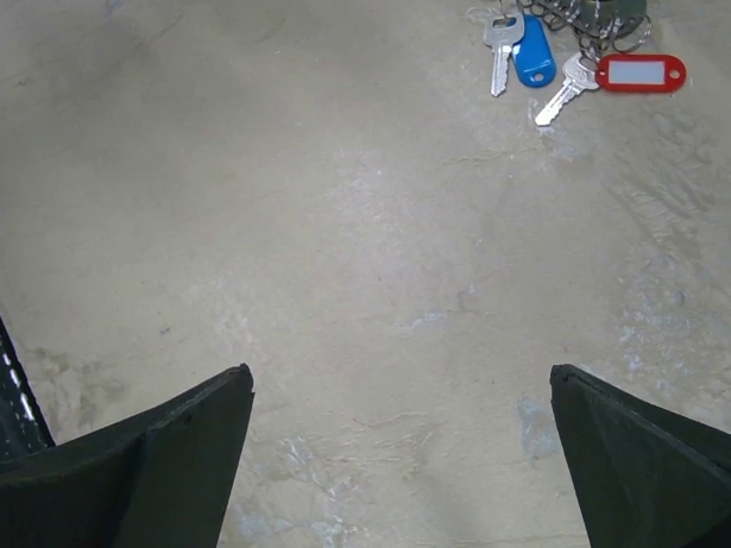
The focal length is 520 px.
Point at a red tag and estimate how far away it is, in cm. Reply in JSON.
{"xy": [630, 73], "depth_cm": 29.1}
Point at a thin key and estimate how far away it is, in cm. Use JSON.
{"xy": [578, 81], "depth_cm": 29.9}
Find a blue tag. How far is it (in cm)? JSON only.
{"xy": [533, 54], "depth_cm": 30.5}
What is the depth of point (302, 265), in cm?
30.9
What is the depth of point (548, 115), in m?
0.30
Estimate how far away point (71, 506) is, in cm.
6.7
